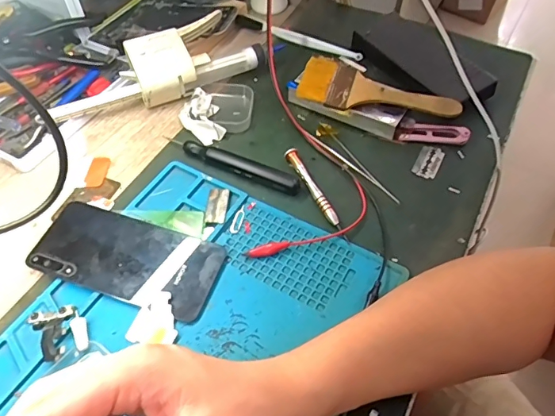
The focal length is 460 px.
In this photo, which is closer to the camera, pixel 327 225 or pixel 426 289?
pixel 426 289

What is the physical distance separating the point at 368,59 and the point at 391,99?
0.385ft

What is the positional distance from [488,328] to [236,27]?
1.570 ft

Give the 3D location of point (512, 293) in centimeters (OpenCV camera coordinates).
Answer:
(15.5, 5.6, 30.3)

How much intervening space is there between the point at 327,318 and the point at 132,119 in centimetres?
30.8

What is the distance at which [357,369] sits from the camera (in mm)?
265

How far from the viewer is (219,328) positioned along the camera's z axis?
355 millimetres

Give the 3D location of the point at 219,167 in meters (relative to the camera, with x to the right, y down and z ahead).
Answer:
(-0.057, -0.039, 0.450)

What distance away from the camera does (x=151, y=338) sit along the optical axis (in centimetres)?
34.9

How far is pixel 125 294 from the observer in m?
0.37

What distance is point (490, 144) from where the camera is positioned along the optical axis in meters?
0.45

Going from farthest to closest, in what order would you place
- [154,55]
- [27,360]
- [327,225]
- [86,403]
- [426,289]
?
[154,55] → [327,225] → [27,360] → [426,289] → [86,403]

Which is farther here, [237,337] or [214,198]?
[214,198]

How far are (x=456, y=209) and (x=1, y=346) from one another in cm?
39.1

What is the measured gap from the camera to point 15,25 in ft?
1.80

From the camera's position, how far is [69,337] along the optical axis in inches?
13.56

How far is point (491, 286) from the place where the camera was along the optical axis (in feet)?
0.99

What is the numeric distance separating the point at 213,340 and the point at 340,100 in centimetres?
26.8

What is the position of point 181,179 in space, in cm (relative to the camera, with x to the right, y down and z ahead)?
(-9.3, -2.7, 44.3)

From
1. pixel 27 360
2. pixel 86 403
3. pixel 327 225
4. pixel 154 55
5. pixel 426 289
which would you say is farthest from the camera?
pixel 154 55

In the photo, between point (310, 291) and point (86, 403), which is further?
point (310, 291)

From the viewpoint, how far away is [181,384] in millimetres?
214

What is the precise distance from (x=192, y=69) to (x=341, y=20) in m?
0.27
